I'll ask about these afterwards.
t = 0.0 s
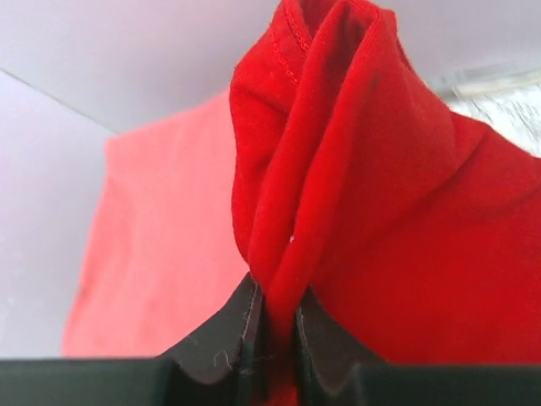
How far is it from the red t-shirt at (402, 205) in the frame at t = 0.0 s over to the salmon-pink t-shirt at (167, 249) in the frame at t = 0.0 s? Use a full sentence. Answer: The Euclidean distance from the red t-shirt at (402, 205) in the frame at t = 0.0 s to the salmon-pink t-shirt at (167, 249) in the frame at t = 0.0 s measures 21.6 centimeters.
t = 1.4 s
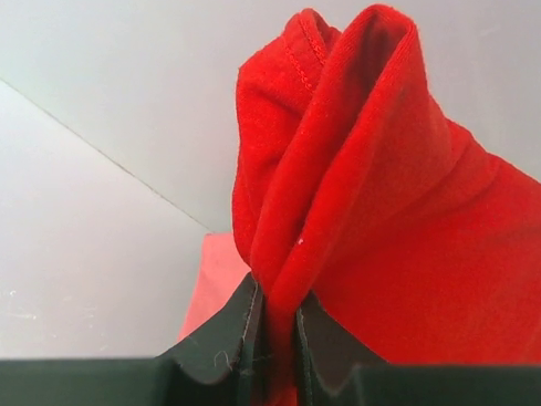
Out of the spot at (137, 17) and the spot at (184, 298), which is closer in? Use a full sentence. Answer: Looking at the spot at (137, 17) and the spot at (184, 298), what sits nearer the lens is the spot at (137, 17).
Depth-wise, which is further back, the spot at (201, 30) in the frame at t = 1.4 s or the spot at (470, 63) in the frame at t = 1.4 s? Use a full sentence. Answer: Comparing how far the spot at (201, 30) in the frame at t = 1.4 s and the spot at (470, 63) in the frame at t = 1.4 s are from the camera, the farther is the spot at (201, 30) in the frame at t = 1.4 s.
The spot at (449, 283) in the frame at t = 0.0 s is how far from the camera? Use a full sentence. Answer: The distance from the camera to the spot at (449, 283) in the frame at t = 0.0 s is 15.0 centimeters.
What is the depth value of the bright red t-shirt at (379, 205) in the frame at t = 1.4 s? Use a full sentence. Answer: Measured from the camera, the bright red t-shirt at (379, 205) in the frame at t = 1.4 s is 13.9 centimeters away.
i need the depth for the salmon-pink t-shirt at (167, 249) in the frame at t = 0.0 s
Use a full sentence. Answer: Along the camera's viewing axis, the salmon-pink t-shirt at (167, 249) in the frame at t = 0.0 s is 31.8 centimeters out.
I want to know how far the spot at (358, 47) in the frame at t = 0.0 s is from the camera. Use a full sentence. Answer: Relative to the camera, the spot at (358, 47) in the frame at t = 0.0 s sits at a depth of 12.8 centimeters.
